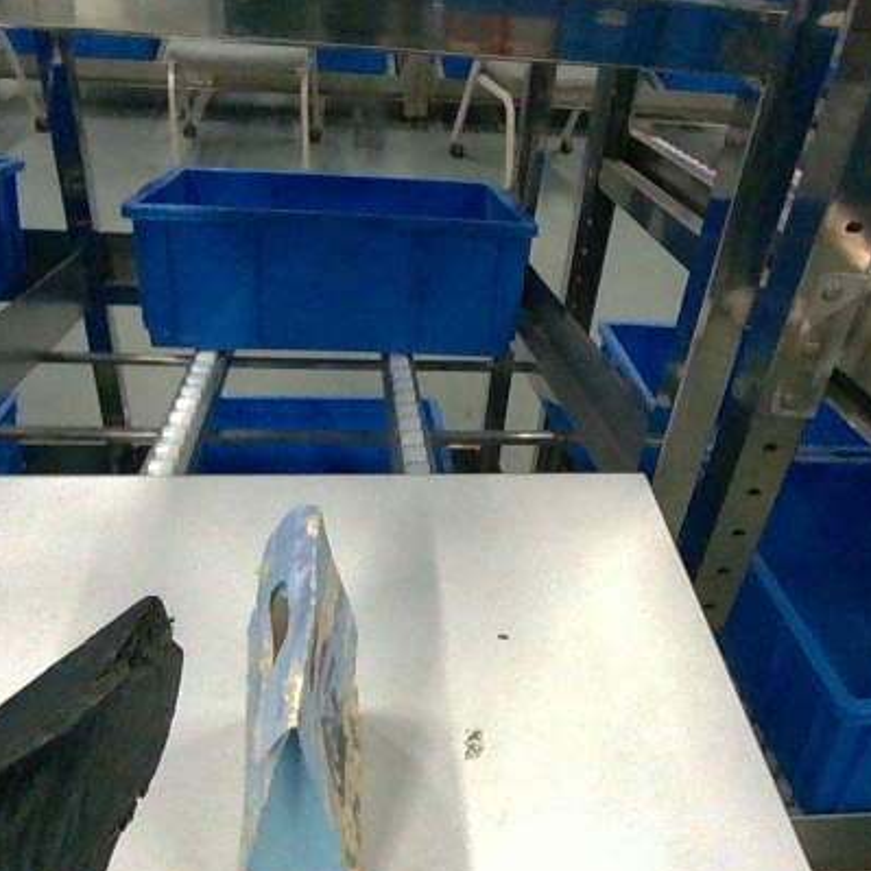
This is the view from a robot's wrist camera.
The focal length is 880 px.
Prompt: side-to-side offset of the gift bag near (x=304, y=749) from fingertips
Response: left: 7.0 centimetres

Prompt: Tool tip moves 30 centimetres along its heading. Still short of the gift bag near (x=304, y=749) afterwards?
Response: no

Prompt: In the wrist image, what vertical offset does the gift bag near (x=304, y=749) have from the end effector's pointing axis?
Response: down: 19.0 centimetres

